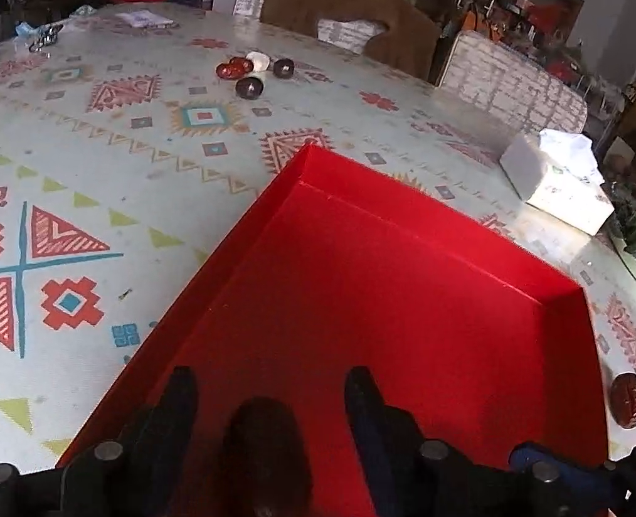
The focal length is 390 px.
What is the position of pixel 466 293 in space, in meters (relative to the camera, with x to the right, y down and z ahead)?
(0.100, 0.023, 0.245)

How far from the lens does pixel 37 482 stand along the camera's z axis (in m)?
0.059

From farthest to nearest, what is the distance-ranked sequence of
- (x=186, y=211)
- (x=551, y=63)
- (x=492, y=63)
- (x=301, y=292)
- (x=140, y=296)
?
(x=551, y=63) > (x=492, y=63) > (x=186, y=211) > (x=301, y=292) > (x=140, y=296)

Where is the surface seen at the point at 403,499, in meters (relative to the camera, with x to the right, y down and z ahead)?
(0.019, 0.048, 0.066)

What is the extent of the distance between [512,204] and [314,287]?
28.4 centimetres

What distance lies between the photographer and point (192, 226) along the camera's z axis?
0.216m

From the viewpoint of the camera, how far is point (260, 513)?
103 millimetres

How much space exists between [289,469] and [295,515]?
16mm

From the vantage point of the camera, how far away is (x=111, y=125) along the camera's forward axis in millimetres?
268

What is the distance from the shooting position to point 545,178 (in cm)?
36.2

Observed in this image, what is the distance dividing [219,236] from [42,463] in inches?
6.04

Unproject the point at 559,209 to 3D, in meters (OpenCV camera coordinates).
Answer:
(0.286, -0.060, 0.389)

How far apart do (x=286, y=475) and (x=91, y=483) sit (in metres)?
0.070

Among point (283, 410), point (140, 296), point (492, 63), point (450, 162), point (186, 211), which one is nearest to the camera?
point (283, 410)

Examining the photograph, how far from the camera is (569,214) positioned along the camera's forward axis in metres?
0.393

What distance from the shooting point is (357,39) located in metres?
0.772

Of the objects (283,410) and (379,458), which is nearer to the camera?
(379,458)

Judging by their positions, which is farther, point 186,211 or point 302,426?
point 186,211

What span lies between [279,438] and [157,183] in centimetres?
18.2

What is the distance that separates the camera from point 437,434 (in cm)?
16.7

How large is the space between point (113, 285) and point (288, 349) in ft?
0.304

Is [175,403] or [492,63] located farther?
[492,63]

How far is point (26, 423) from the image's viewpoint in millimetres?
113
